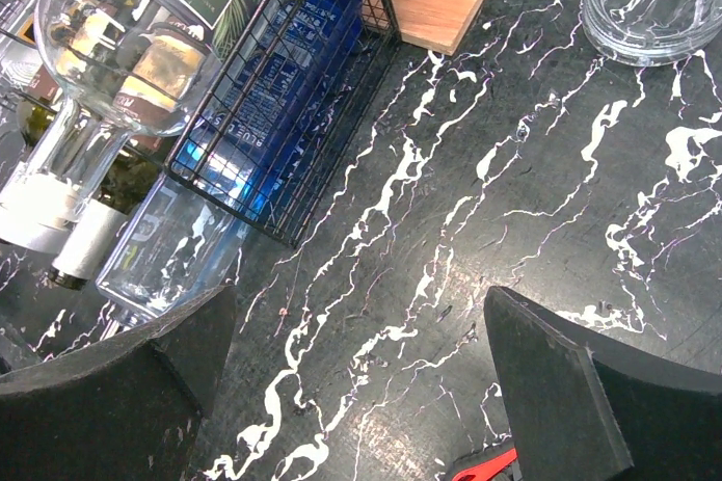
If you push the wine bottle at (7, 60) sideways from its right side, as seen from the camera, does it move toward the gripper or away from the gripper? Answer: away from the gripper
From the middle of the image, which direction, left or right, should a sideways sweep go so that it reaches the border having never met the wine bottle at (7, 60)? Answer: right
